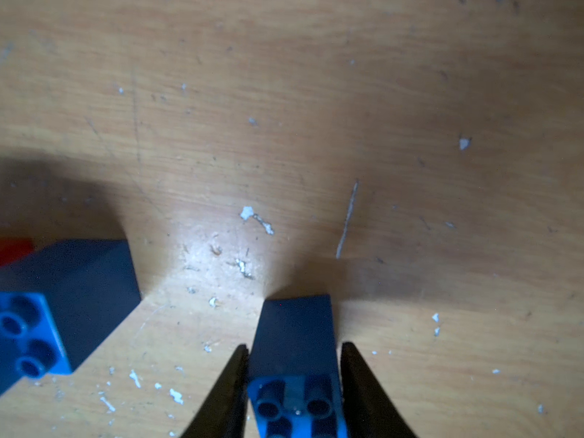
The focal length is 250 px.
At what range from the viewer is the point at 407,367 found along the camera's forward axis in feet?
0.41

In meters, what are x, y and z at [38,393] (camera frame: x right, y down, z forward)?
(-0.151, 0.097, 0.144)

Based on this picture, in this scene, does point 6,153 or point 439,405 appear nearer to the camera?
point 6,153

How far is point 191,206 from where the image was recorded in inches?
4.07

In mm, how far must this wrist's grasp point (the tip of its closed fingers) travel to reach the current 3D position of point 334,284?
34

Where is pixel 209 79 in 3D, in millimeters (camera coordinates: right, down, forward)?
(-30, -47, 88)

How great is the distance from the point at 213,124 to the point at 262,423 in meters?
0.10

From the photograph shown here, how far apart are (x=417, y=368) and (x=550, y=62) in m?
0.13

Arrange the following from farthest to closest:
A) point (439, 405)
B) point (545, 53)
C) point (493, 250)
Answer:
point (439, 405) → point (493, 250) → point (545, 53)

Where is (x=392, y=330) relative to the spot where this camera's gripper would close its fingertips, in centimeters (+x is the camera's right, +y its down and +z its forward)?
(4.8, -0.1, 2.2)

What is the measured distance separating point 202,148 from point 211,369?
0.351 ft

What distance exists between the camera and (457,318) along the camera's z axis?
113 mm

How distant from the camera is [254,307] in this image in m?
0.12

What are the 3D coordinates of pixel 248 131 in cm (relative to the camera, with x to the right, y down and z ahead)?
(-1.7, -3.1, 9.3)

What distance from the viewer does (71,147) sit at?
0.10 metres

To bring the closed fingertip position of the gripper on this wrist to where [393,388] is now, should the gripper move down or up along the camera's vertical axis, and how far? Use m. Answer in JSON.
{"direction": "down", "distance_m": 0.032}

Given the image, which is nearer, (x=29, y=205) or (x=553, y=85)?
(x=553, y=85)

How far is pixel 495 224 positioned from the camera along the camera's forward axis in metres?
0.10

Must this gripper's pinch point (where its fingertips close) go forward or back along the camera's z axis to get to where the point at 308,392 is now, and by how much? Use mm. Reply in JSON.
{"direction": "back", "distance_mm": 18}

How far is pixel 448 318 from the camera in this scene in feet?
0.37

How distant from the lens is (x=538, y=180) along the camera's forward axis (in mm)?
93

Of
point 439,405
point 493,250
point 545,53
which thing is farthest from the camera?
point 439,405

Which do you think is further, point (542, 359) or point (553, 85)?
point (542, 359)

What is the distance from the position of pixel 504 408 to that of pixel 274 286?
0.440 ft

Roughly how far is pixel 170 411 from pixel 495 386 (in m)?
0.17

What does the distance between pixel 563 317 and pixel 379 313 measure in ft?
0.26

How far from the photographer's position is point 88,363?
0.14 meters
